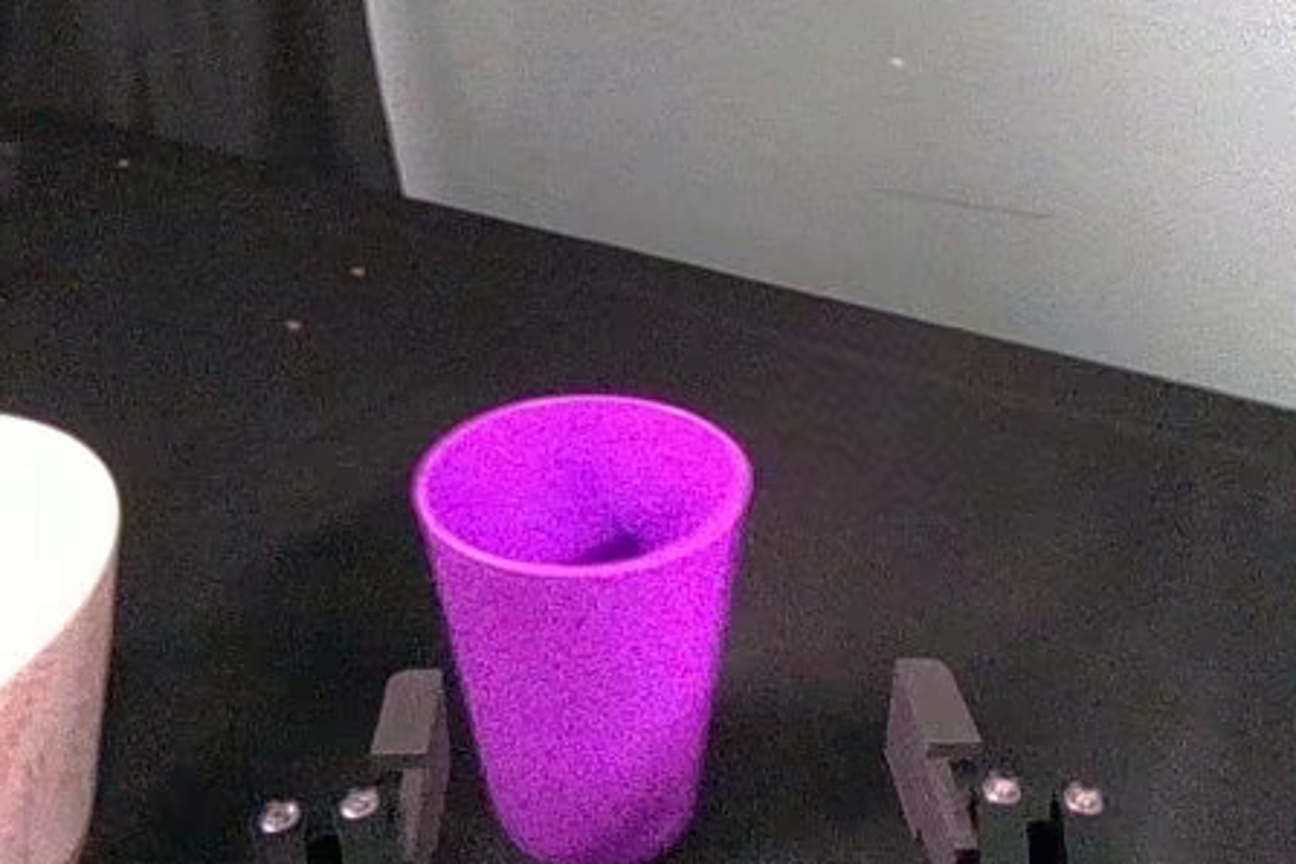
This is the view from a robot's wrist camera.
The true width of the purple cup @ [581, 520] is six centimetres.
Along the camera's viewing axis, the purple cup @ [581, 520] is twenty-six centimetres out.
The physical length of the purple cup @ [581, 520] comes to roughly ten centimetres.
